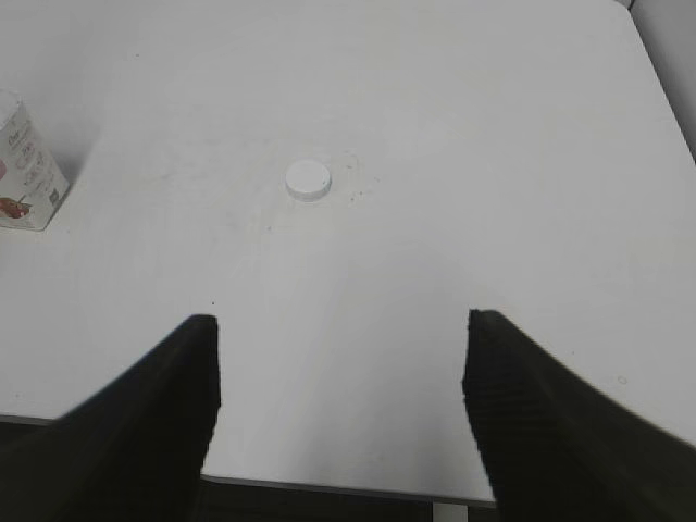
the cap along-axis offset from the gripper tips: 0.341m
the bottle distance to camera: 0.389m
